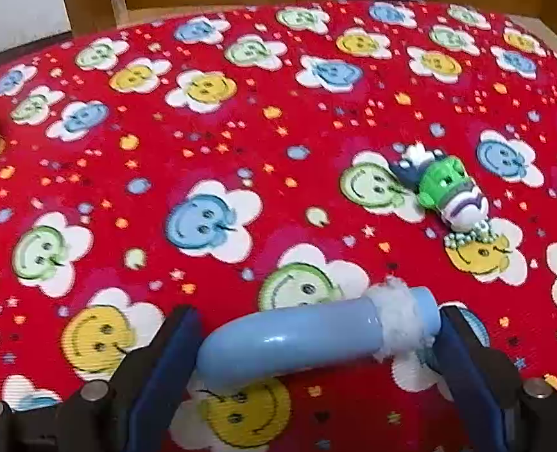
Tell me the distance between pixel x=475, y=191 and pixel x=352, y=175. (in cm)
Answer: Estimated: 5.2 cm.
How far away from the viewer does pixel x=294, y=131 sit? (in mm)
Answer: About 182 mm from the camera.
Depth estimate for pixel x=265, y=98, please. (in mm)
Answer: Approximately 197 mm.
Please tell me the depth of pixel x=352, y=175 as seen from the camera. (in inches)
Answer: Looks like 6.5 in.
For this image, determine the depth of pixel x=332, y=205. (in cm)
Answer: About 15.5 cm.
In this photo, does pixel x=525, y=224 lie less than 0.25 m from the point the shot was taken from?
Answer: yep
